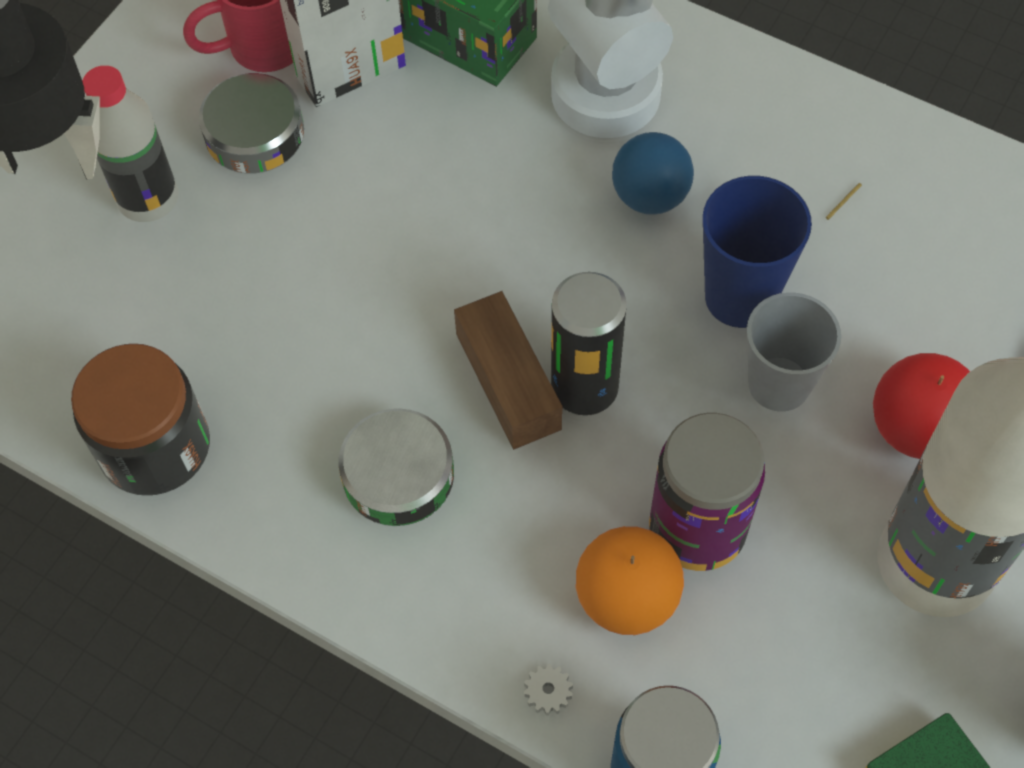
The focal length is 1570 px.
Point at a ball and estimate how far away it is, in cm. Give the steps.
Pixel: (652, 173)
Edges: (653, 132), (653, 214)
Span in the image = 214 − 132 = 82 px
Real span ≈ 6.5 cm
Distance from the camera = focal length × real span ÷ span in the image = 1570 × 6.5 ÷ 82 = 124.5 cm
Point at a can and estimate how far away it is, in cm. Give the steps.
Pixel: (251, 123)
Edges: (238, 75), (265, 171)
Span in the image = √((265 − 238)² + (171 − 75)²) = 100 px
Real span ≈ 8.8 cm
Distance from the camera = focal length × real span ÷ span in the image = 1570 × 8.8 ÷ 100 = 138.2 cm
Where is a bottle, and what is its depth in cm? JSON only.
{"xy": [130, 149], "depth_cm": 121.9}
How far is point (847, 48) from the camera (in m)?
2.255
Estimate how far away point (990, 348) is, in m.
1.237
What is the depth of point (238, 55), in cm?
136.8
